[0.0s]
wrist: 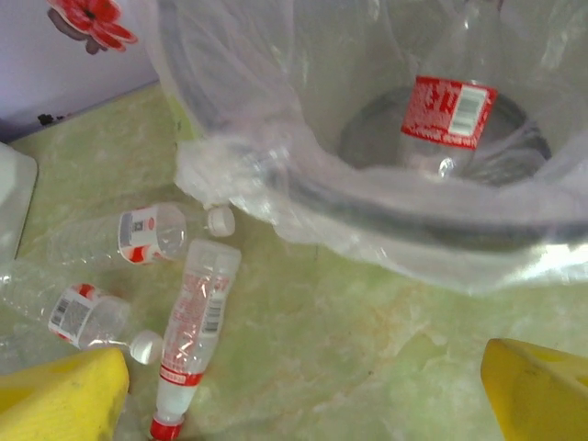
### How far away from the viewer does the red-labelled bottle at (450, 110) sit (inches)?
9.5

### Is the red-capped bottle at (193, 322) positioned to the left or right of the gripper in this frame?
left

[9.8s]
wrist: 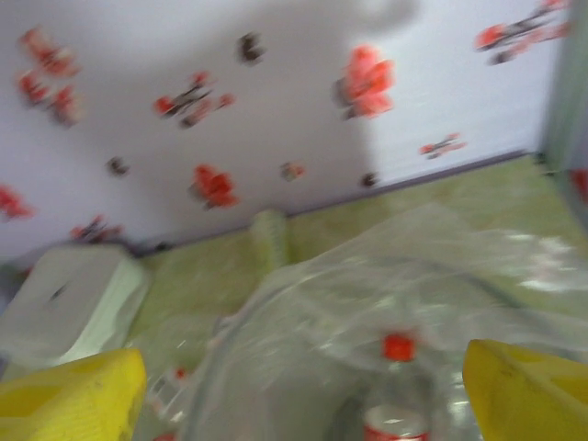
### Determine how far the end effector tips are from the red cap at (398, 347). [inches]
11.2

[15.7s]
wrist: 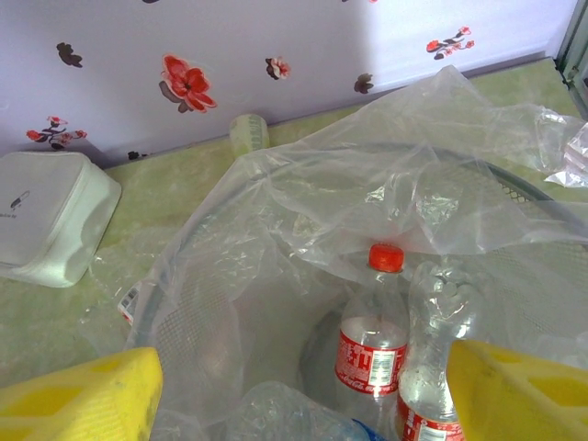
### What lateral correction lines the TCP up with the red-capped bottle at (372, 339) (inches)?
right: 2.6

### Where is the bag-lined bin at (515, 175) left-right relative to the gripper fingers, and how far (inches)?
right: 4.7

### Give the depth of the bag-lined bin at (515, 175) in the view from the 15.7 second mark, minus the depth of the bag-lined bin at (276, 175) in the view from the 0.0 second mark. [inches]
3.3

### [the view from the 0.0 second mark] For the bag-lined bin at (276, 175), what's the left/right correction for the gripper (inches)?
left: 0.3

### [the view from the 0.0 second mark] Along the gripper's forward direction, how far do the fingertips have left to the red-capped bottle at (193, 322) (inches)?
8.1

